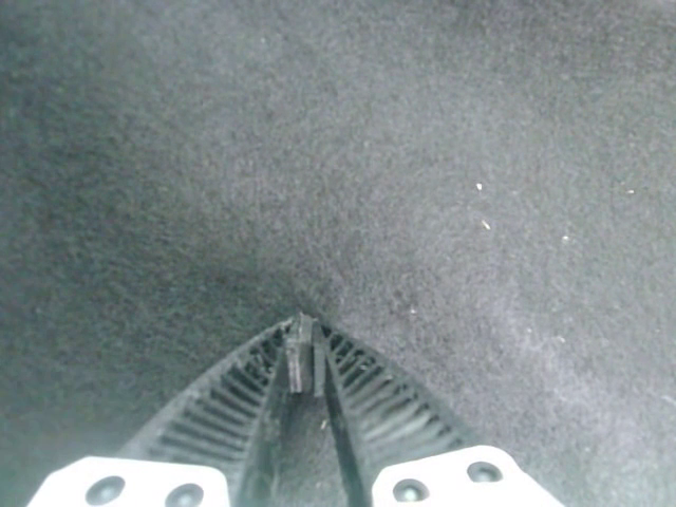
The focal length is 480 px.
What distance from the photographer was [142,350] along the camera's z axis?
0.124 meters

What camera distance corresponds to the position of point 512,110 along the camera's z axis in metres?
0.146

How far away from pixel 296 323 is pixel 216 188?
0.043 m

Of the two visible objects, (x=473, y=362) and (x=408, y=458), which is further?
(x=473, y=362)

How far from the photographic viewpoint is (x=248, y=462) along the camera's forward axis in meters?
0.086

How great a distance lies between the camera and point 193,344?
0.414 ft

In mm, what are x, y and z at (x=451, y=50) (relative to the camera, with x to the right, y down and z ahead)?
(35, -58, 142)

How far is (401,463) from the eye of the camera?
84mm

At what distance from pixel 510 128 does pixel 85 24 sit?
0.401 feet

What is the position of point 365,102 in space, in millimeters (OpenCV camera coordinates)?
(10, -42, 140)

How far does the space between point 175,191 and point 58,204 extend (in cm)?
2.9

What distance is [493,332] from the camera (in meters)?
0.139

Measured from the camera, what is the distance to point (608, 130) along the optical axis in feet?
0.484

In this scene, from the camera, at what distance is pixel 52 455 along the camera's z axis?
12.0 cm

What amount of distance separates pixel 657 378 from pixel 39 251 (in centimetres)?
17.5

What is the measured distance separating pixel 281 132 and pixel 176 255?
4.4 centimetres

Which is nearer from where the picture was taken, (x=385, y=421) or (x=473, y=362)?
(x=385, y=421)

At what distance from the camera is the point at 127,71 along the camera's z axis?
127 millimetres

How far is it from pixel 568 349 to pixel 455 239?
1.85 inches

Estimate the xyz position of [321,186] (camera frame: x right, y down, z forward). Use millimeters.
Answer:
(-3, -17, 136)
